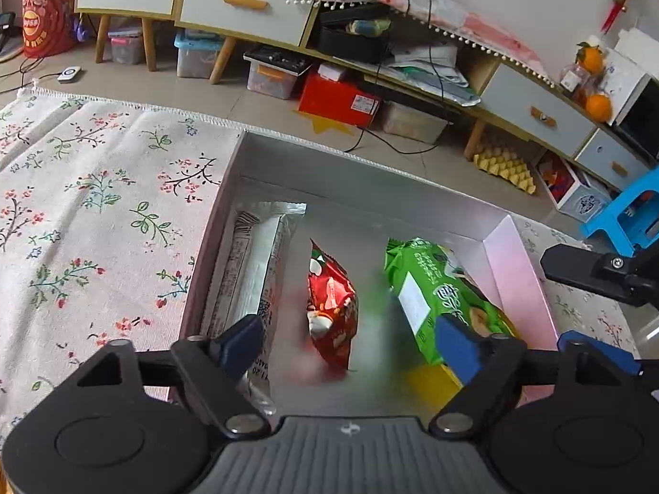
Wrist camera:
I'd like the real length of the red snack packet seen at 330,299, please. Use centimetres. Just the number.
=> 6.5
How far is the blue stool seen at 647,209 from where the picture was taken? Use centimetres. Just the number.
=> 115.9
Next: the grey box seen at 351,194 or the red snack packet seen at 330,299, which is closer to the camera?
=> red snack packet
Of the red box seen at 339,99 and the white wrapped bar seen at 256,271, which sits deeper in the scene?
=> red box
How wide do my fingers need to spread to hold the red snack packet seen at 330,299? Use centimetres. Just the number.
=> 2.8
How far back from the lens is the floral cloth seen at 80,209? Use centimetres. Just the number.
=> 19.8
